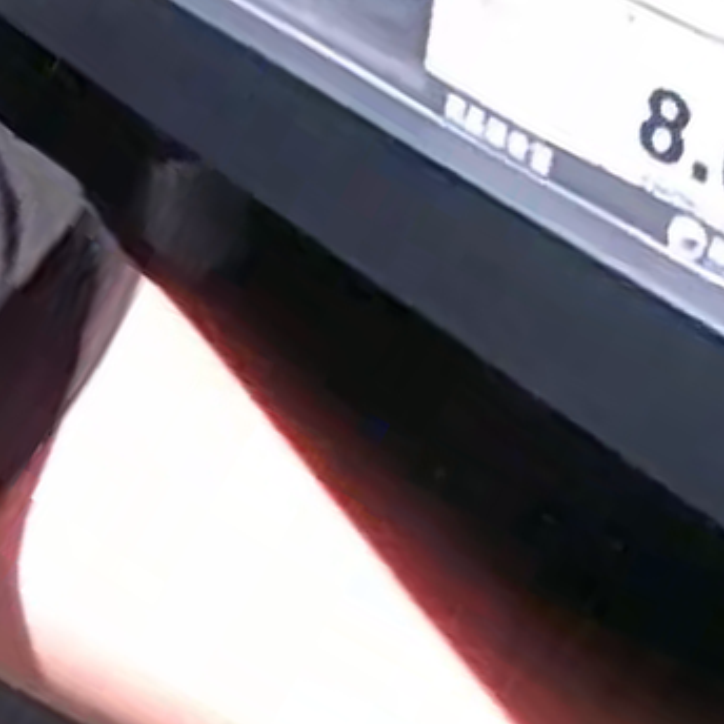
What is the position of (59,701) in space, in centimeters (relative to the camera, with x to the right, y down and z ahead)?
(-8.3, 9.3, 42.3)

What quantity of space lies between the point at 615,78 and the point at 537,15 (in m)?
0.019

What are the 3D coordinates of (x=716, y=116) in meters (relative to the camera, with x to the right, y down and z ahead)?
(0.052, -0.036, 0.235)

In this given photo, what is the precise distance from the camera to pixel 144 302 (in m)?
0.407

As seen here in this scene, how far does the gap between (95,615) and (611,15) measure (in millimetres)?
220

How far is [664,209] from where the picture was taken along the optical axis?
0.248m

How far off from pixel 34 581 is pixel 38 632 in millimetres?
14

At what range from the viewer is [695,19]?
0.233 meters

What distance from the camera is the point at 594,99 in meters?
0.251

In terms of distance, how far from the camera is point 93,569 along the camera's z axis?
0.400 meters

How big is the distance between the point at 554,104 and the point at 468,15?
0.024 m

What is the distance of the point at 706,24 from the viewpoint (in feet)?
0.759

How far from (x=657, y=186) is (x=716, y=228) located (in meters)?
0.012

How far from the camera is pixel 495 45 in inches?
10.49

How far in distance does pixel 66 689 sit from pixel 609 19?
0.813 feet

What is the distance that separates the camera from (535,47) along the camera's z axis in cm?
26.0

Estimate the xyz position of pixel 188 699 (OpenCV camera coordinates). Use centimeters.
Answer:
(-4.4, 8.6, 39.6)

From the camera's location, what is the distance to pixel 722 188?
0.780ft
